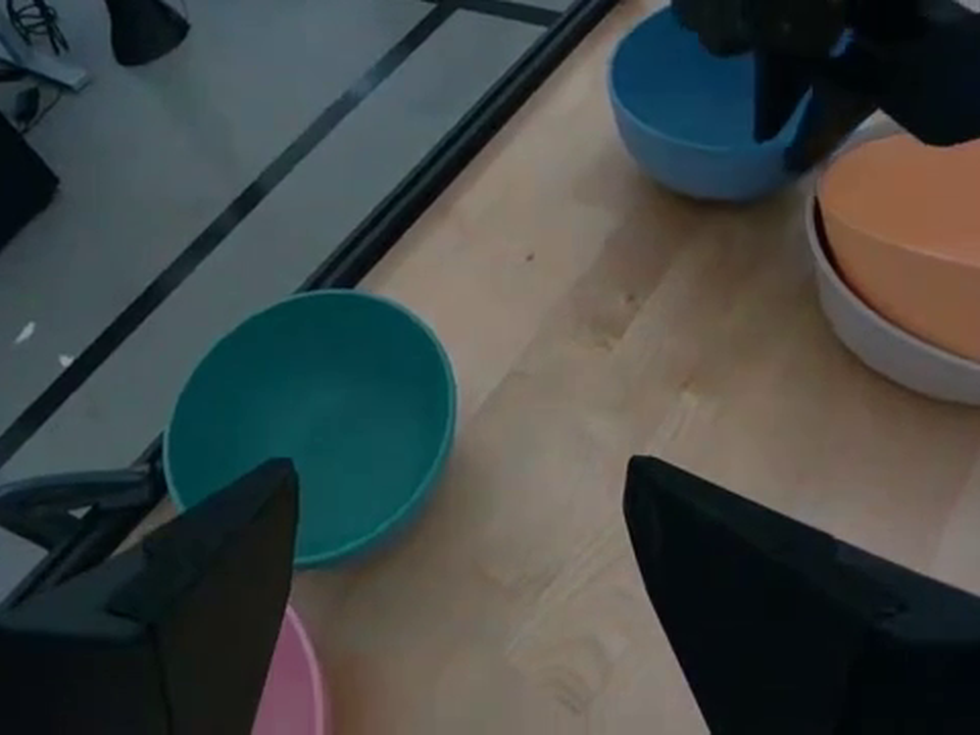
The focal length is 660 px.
The pink bowl at column 292, row 705 sits, compared with the grey-white bowl at column 938, row 374, to the left in the photo.
Left/right direction to push the teal bowl at column 319, row 388 to the grey-white bowl at column 938, row 374: right.
Sliding the grey-white bowl at column 938, row 374 over to the pink bowl at column 292, row 705 would move it in the image in this vertical direction: down.
Considering only the image's vertical axis, the way the teal bowl at column 319, row 388 lies from the pink bowl at column 292, row 705 is up.
